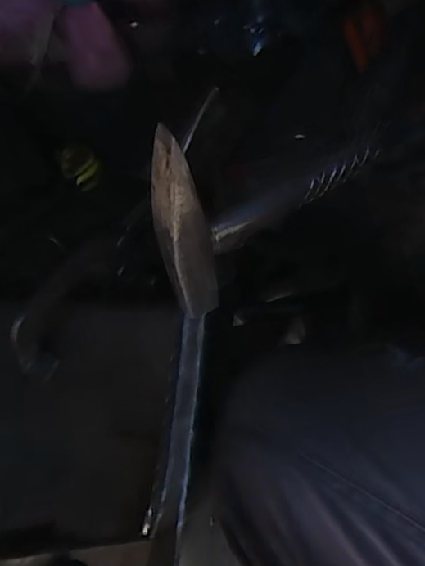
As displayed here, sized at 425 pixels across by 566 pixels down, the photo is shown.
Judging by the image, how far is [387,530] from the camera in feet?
0.848

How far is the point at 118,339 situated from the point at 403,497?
0.204 meters

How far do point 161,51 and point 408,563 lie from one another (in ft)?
2.783

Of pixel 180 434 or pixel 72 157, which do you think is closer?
pixel 180 434

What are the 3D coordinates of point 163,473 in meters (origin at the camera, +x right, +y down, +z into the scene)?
(-0.029, 0.115, 0.323)

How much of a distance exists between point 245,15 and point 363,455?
0.837 m

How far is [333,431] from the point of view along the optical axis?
278 millimetres

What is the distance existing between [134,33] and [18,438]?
0.692 metres

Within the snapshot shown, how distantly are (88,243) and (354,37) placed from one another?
493mm

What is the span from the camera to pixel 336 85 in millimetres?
752

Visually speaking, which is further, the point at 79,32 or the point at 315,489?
the point at 79,32

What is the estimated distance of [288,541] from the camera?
28.6 centimetres

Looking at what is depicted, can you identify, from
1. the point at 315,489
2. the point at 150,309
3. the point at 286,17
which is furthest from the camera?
the point at 286,17

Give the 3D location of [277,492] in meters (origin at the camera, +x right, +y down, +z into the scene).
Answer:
(0.036, 0.112, 0.283)

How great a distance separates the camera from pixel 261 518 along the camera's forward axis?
291 millimetres

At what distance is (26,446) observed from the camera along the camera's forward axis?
34.6 centimetres

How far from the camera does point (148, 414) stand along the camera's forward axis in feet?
1.115

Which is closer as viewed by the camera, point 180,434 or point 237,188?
point 180,434

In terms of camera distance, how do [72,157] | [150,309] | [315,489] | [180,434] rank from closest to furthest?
[315,489], [180,434], [150,309], [72,157]

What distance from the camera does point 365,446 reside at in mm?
270

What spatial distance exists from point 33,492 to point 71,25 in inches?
21.98

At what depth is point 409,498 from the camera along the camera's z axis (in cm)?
25.6

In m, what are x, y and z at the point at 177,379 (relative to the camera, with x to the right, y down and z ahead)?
(-0.022, 0.063, 0.341)
